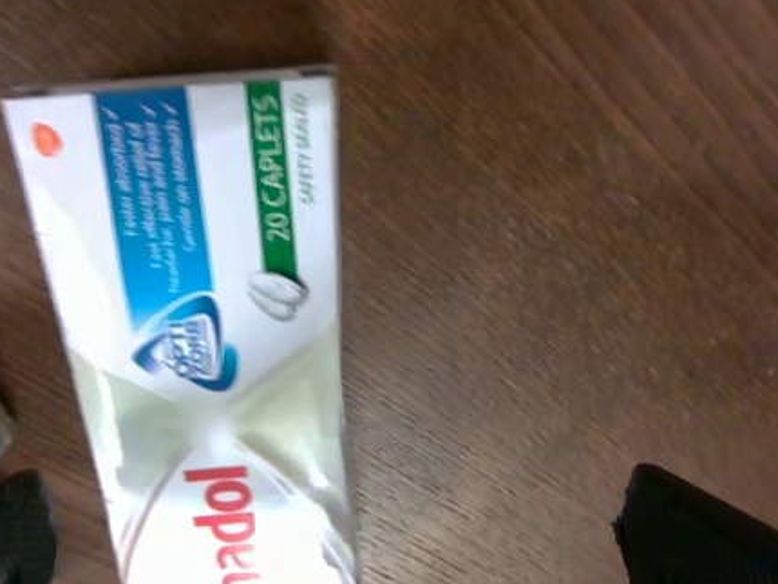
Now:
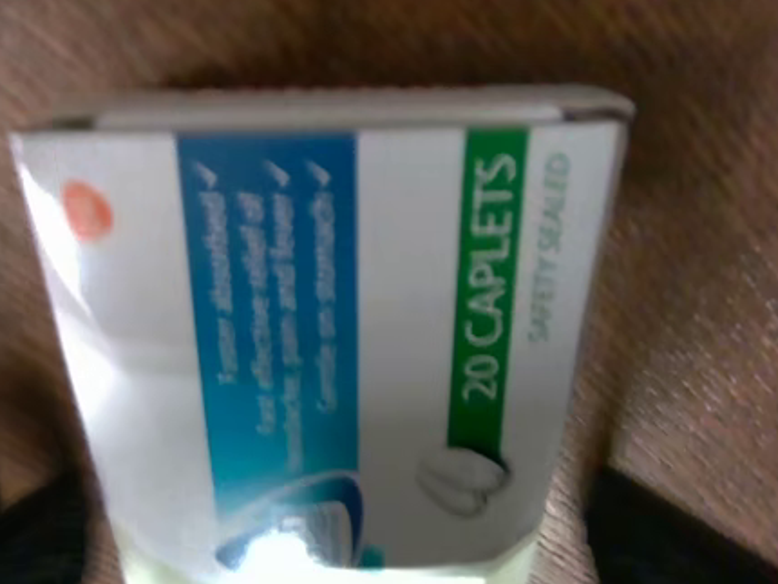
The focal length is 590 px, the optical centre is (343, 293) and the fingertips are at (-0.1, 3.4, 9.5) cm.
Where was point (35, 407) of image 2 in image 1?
[37, 335]
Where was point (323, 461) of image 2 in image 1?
[192, 285]
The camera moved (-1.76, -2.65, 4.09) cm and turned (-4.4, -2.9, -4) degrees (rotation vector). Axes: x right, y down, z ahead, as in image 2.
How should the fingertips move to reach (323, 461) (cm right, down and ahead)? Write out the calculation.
In image 1: (192, 285)
Lens distortion: small
Corrected for the turn = (192, 285) rotated by (4.4, 2.9, 4) degrees = (225, 230)
Disparity in y = 230 - 461 = -231 px
Pixels from centre = 230 - 293 = -63 px
Depth = (focal length * move down - pixels from centre * move ahead) / disparity = (590 * (-2.65) - (-63) * 4.09) / (-231) = (-1563.5 - (-257.67)) / (-231) = -1305.83 / (-231) = 5.7 cm
Right of the camera = (x - centre x) * depth / focal length = (323 - 343) * 5.7 / 590 = -0.2 cm
Down from the camera = (y - centre y) * depth / focal length = (461 - 293) * 5.7 / 590 = 1.6 cm
Offset = (right, down, depth) - fingertips = (-0.2, 1.6, 5.7) - (-0.1, 3.4, 9.5) = (-0.1, -1.8, -3.8) cm
Between the fingers? no
